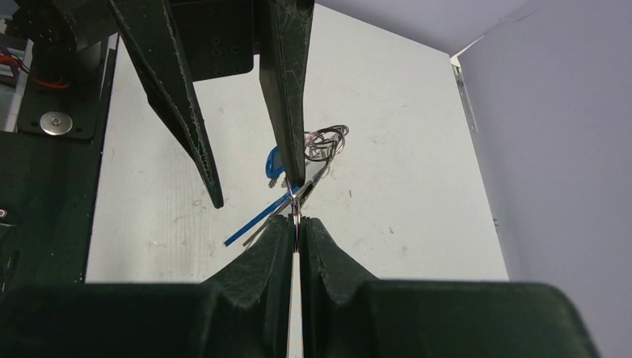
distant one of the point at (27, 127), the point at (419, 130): The point at (419, 130)
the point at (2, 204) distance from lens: 32.4 centimeters
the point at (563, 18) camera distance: 68.9 centimeters
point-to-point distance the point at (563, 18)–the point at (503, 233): 43.5 centimeters
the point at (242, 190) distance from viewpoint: 46.3 centimeters
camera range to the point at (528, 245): 70.6 centimeters
